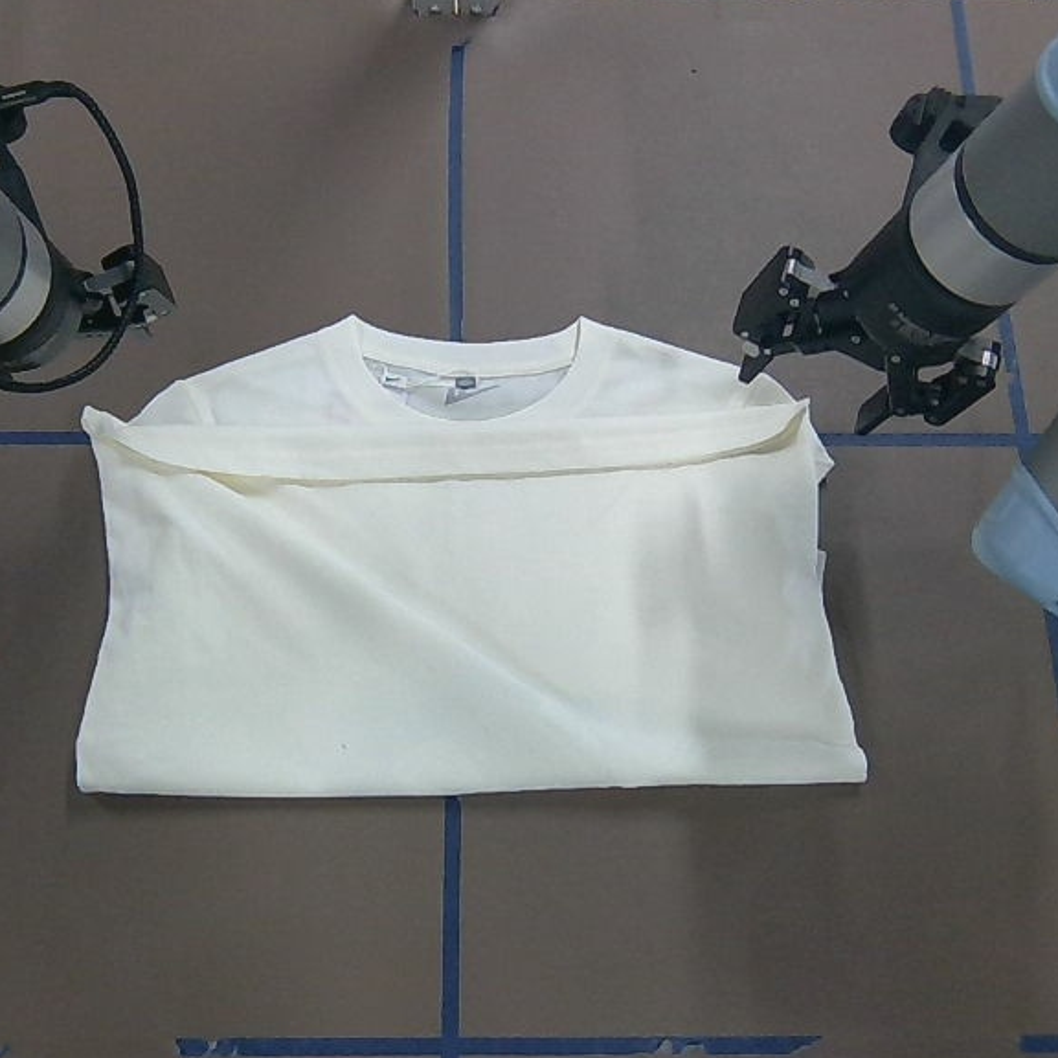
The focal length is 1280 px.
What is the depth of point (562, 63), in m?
1.023
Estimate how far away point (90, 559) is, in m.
0.863
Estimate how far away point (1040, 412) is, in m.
0.909
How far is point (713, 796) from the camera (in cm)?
81.2
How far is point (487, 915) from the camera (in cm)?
78.6
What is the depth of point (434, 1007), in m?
0.764
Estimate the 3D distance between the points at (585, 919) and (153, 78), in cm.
72.4
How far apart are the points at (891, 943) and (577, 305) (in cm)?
48.5
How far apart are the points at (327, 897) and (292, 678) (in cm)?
13.8
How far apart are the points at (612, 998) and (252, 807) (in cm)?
25.0
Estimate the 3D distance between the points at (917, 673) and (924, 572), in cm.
7.1
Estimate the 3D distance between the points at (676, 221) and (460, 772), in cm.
45.8
